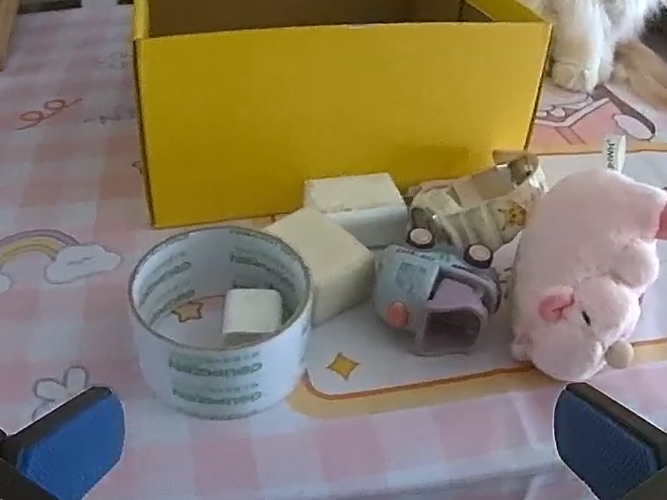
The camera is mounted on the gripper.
If the grey-purple toy car slid steadily leftward across the picture while the pink plush pig stayed put, would their side-to-side gap shrink at first? no
Seen from the camera, does reaching the grey-purple toy car from its left put the hand between the pink plush pig and the grey-purple toy car? no
